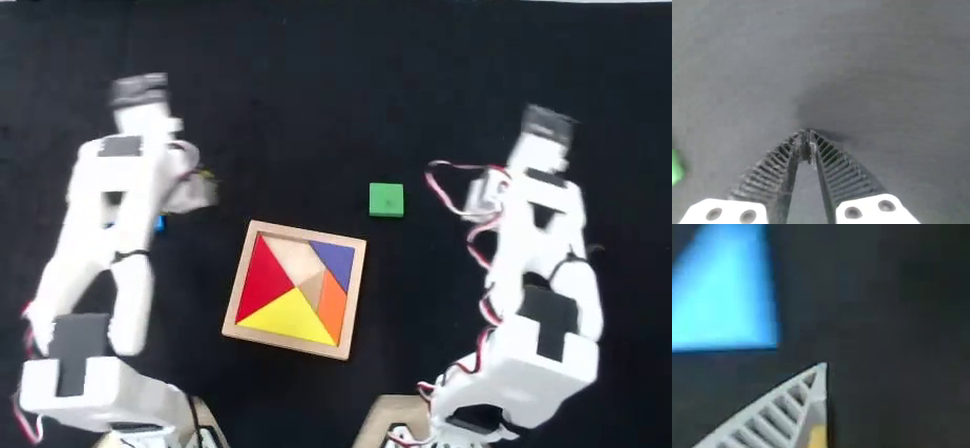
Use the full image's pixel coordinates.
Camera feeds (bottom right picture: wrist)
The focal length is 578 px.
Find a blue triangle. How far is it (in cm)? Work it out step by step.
Location: (713, 293)
Edge pixels: (696, 230), (701, 350)
Apparent span = sqrt((701 - 696)^2 + (350 - 230)^2) = 120 px
Physical span ≈ 3.2 cm
Depth = focal length * physical span / apparent span = 578 * 3.2 / 120 = 15.4 cm
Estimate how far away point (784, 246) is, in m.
0.150
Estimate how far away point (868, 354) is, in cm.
15.7
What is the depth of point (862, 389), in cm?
15.9
